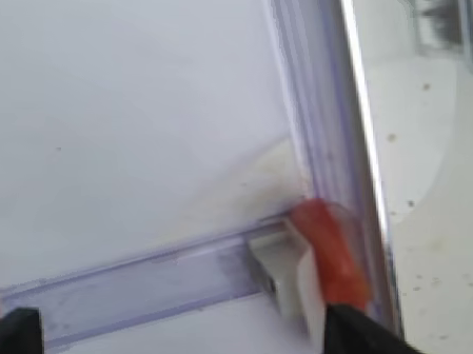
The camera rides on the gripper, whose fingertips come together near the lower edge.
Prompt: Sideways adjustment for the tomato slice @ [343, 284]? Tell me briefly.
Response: 6.0 cm right, roughly.

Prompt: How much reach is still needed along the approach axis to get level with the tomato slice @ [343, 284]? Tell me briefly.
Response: 6.6 cm or so.

